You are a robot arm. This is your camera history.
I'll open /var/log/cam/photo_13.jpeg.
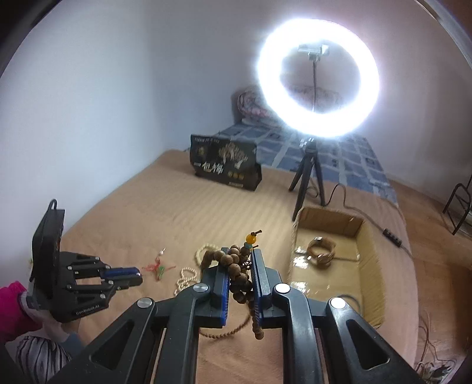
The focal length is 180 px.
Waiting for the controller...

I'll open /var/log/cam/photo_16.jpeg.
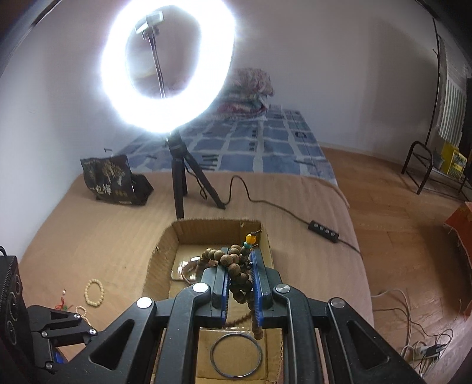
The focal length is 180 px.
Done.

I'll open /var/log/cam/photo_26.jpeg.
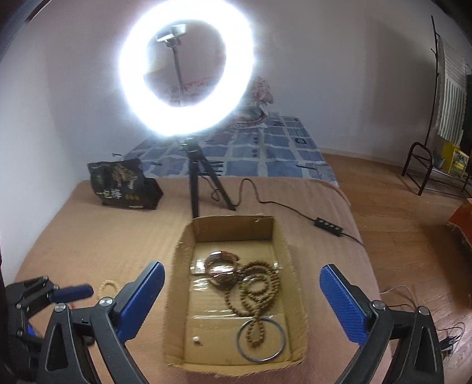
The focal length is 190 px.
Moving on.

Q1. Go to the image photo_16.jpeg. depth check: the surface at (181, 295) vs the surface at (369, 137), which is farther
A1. The surface at (369, 137).

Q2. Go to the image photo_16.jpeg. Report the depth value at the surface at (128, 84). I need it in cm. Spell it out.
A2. Twenty-three centimetres.

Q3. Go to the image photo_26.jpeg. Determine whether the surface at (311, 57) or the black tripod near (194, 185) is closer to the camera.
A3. The black tripod near (194, 185).

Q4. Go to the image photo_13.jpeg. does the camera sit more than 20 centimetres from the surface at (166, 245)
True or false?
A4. True.

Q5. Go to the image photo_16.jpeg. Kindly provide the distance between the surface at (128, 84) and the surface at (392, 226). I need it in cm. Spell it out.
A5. One hundred twenty-three centimetres.

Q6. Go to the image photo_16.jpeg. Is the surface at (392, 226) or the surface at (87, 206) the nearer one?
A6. The surface at (87, 206).

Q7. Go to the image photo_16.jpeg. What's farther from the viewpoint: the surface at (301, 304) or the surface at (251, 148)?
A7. The surface at (251, 148).

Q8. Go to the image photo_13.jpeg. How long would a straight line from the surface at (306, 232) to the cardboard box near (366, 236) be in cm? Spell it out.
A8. Fifteen centimetres.

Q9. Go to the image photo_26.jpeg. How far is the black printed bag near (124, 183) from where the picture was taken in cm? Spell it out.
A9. Forty-five centimetres.

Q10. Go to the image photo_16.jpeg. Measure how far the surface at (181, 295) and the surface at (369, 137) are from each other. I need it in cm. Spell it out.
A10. One hundred eighty-six centimetres.

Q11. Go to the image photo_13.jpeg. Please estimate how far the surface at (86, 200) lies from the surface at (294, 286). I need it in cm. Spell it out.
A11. Sixty-seven centimetres.

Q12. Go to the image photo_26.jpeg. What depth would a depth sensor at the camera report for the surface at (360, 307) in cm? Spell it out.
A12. Six centimetres.

